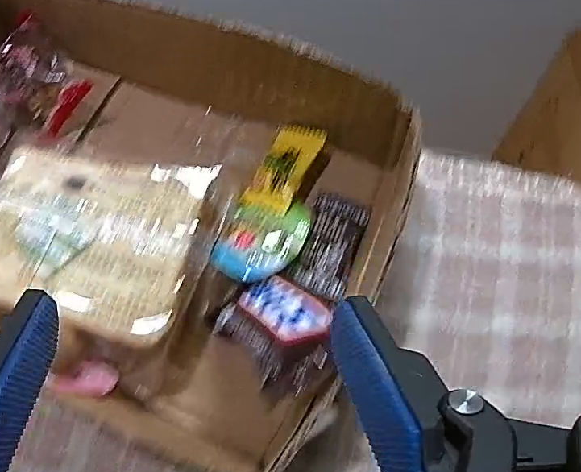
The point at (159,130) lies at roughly 26.0 cm from the camera.
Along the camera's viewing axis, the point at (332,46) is 75.7 cm out.
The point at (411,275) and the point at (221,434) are 11.7 cm apart.
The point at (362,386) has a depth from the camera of 10.1 cm.
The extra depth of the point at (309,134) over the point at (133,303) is 5.3 cm.
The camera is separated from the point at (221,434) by 20.8 cm.
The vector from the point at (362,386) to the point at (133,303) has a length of 12.1 cm.
